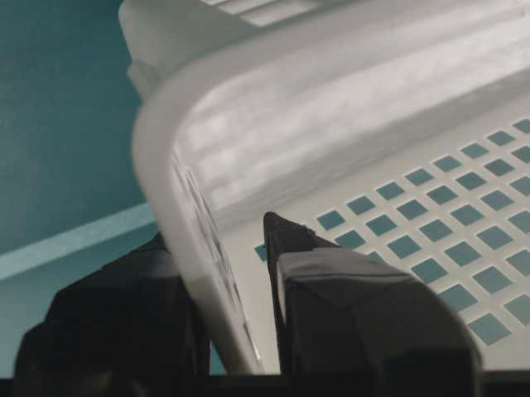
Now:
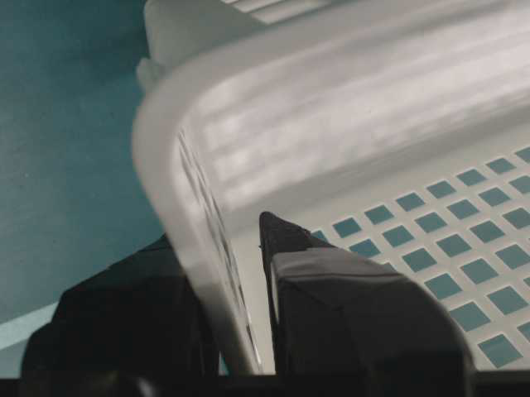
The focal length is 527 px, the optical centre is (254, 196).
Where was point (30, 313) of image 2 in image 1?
[12, 251]
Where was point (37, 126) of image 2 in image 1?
[26, 82]
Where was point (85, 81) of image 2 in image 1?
[69, 46]
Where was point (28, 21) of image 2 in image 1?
out of view
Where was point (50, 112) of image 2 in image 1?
[38, 71]
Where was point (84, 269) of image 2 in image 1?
[62, 212]
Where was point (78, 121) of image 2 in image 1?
[61, 80]
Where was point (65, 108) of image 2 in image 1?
[51, 68]
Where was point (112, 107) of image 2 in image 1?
[90, 69]
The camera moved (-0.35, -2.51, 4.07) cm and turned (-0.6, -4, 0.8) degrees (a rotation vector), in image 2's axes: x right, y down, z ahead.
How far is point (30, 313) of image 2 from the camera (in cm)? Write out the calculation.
Match in image 1: (12, 251)
Lens distortion: small
Without the rotation = (12, 251) rotated by (0.6, 4, -0.8) degrees = (56, 247)
Disparity in y = 247 − 313 = -66 px
Pixels from centre = 247 − 196 = 51 px
Depth = (focal length × move down − pixels from centre × move ahead) ÷ disparity = (527 × (-2.51) − 51 × 4.07) ÷ (-66) = (-1322.77 − 207.57) ÷ (-66) = -1530.34 ÷ (-66) = 23.2 cm
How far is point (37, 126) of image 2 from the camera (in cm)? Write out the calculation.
Match in image 1: (26, 82)
Lens distortion: small
Without the rotation = (26, 82) rotated by (0.6, 4, -0.8) degrees = (66, 82)
Disparity in y = 82 − 126 = -44 px
Pixels from centre = 82 − 196 = -114 px
Depth = (focal length × move down − pixels from centre × move ahead) ÷ disparity = (527 × (-2.51) − (-114) × 4.07) ÷ (-44) = (-1322.77 − (-463.98)) ÷ (-44) = -858.79 ÷ (-44) = 19.5 cm
